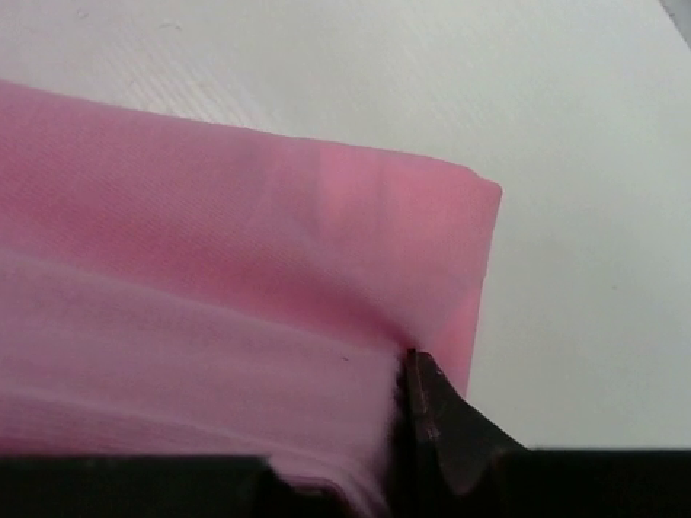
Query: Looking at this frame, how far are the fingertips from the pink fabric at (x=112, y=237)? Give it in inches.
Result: Roughly 5.4 in.
